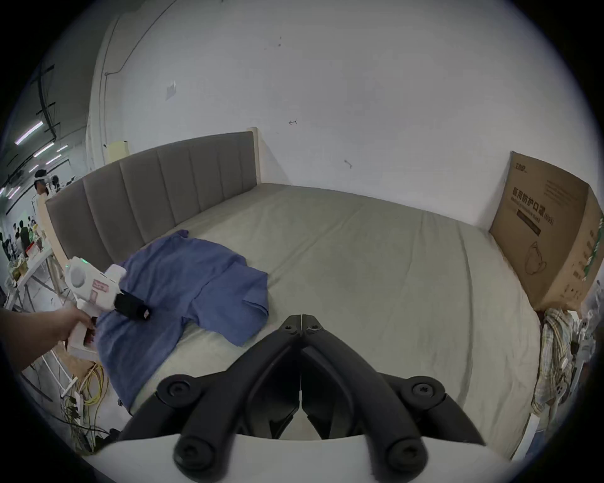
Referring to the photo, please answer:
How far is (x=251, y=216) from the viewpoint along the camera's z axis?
0.70 m

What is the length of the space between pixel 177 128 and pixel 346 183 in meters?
1.74

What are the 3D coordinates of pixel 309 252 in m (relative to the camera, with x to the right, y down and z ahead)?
(0.020, 0.029, 0.504)

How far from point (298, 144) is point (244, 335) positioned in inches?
39.26

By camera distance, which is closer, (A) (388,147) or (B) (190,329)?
(B) (190,329)

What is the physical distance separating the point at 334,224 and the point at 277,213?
9.36 inches

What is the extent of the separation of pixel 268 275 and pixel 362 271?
0.24m

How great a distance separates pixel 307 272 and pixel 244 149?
2.892 ft

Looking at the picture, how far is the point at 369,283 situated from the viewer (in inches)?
15.76

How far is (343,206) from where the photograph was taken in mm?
793

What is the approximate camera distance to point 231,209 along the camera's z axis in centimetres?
77.9

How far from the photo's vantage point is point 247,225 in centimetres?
63.6

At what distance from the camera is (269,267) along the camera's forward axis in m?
0.45

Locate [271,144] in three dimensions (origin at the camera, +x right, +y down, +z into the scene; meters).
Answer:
(-0.198, -0.617, 1.015)

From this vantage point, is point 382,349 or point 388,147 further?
point 388,147

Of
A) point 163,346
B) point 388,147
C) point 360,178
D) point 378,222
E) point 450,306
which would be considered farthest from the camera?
point 360,178

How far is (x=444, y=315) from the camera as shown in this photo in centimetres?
30.1

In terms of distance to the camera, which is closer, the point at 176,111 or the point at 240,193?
the point at 240,193

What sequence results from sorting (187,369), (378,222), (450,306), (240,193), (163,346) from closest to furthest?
(187,369) < (163,346) < (450,306) < (378,222) < (240,193)

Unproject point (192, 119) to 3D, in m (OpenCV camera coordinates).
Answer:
(-0.979, -1.092, 1.139)

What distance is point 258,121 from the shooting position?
95.7 cm

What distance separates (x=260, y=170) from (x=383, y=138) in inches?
31.47

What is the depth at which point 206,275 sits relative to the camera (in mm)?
403
